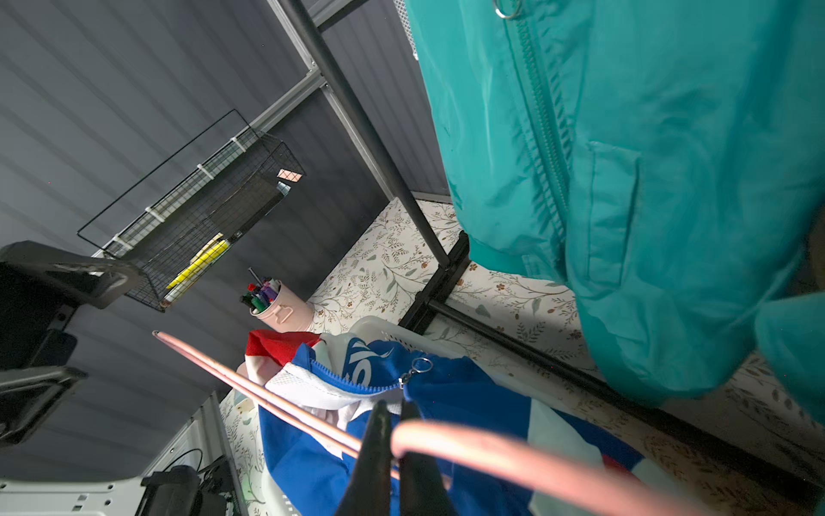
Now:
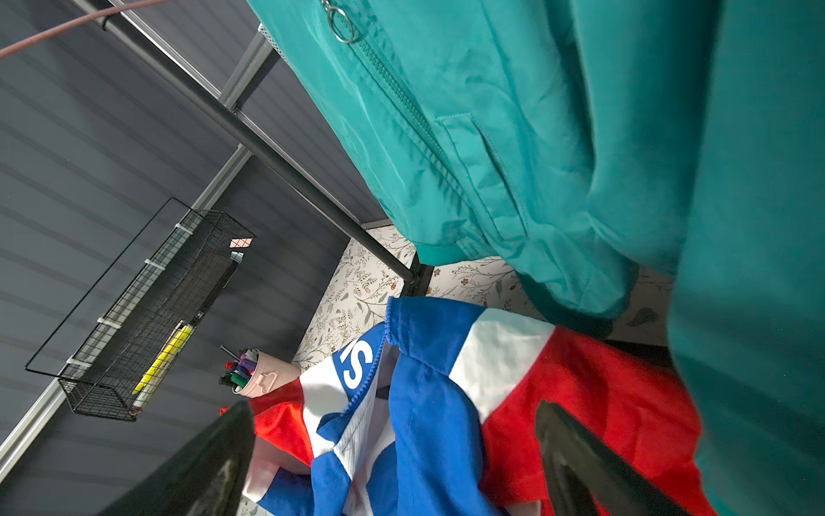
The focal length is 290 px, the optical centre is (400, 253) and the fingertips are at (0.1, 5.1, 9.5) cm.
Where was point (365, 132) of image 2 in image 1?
[472, 115]
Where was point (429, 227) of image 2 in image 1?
[501, 233]
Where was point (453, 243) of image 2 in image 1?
[519, 256]
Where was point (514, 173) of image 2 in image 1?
[649, 226]
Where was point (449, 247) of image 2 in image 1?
[512, 257]
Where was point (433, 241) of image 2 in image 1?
[498, 246]
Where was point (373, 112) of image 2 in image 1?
[498, 101]
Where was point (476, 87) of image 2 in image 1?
[670, 131]
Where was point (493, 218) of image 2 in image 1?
[591, 256]
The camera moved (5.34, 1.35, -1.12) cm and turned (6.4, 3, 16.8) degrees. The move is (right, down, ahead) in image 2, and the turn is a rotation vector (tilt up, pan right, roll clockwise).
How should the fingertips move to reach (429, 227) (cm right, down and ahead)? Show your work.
Match in image 1: (501, 233)
Lens distortion: small
Corrected for the turn = (501, 233) rotated by (-6.4, -3, -16.8) degrees = (479, 240)
Shift in x = 479 - 429 = 50 px
Pixels from centre = 479 - 400 = 79 px
Depth = (focal length × move right - pixels from centre × move ahead) / shift = (290 × 5.34 - 79 × (-1.12)) / 50 = (1548.6 - (-88.48)) / 50 = 1637.08 / 50 = 32.7 cm
Right of the camera ≈ 3.3 cm
Down from the camera ≈ -2.7 cm
From the fingertips = (right, down, depth) - fingertips = (3.3, -2.7, 32.7) - (0.1, 5.1, 9.5) = (3.2, -7.8, 23.2) cm
Is that point where the fingertips would close? no
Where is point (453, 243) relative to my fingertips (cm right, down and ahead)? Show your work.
Match in image 1: (519, 256)
Lens distortion: small
Corrected for the turn = (519, 256) rotated by (-6.4, -3, -16.8) degrees = (502, 256)
Shift in x = 502 - 453 = 49 px
Pixels from centre = 502 - 400 = 102 px
Depth = (focal length × move right - pixels from centre × move ahead) / shift = (290 × 5.34 - 102 × (-1.12)) / 49 = (1548.6 - (-114.24)) / 49 = 1662.84 / 49 = 33.9 cm
Right of the camera = (x - centre x) × depth / focal length = (453 - 400) × 33.9 / 290 = 6.2 cm
Down from the camera = (y - centre y) × depth / focal length = (243 - 253) × 33.9 / 290 = -1.2 cm
From the fingertips = (right, down, depth) - fingertips = (6.2, -1.2, 33.9) - (0.1, 5.1, 9.5) = (6.1, -6.3, 24.4) cm
Is that point where the fingertips would close? no
